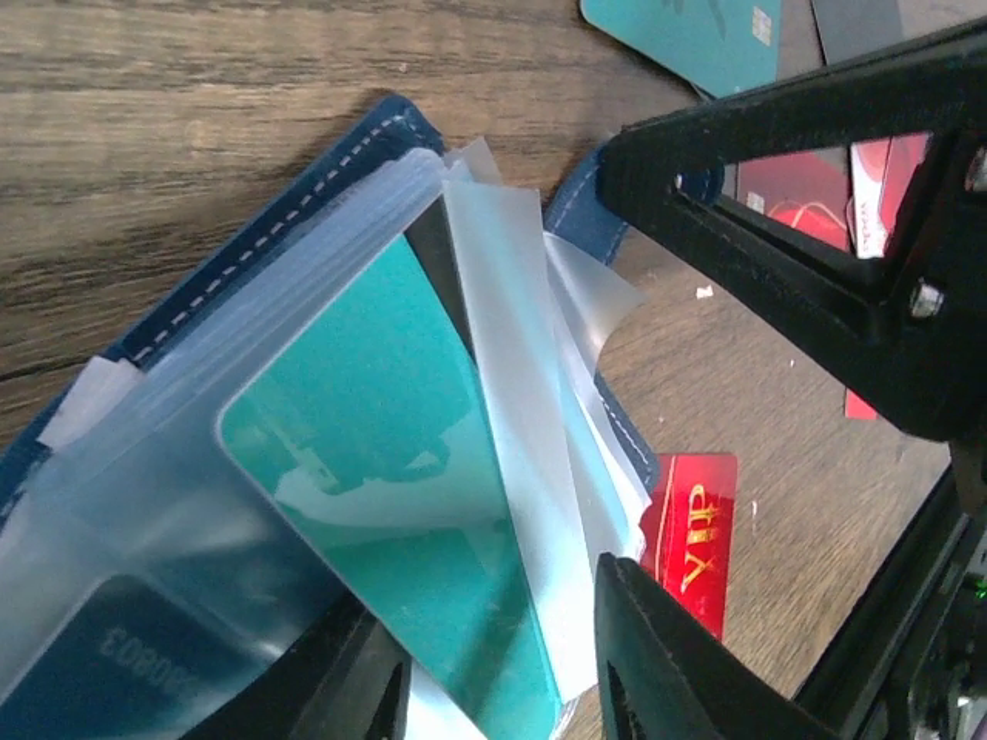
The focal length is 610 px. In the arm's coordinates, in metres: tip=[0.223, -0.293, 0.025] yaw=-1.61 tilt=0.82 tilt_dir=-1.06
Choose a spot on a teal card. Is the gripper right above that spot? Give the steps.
Teal card: pixel (401, 509)
Where the gripper would land: (503, 595)
Gap right in the image ~ -0.022 m
Gap up in the image ~ 0.018 m
Image right, in the arm's axes = (cos(yaw), sin(yaw)) = (cos(-1.61), sin(-1.61)) = (-0.039, -0.999)
Image up, in the arm's axes = (-sin(yaw), cos(yaw)) = (0.999, -0.039)
Move = gap right * image right + gap up * image up = -0.022 * (-0.039, -0.999) + 0.018 * (0.999, -0.039) = (0.019, 0.021) m
Target = tip + move = (0.223, -0.293) + (0.019, 0.021) = (0.242, -0.272) m
Length of the move = sqrt(0.019**2 + 0.021**2) = 0.028 m
Lined up (within 0.02 m)? 0.028 >= 0.02, so no
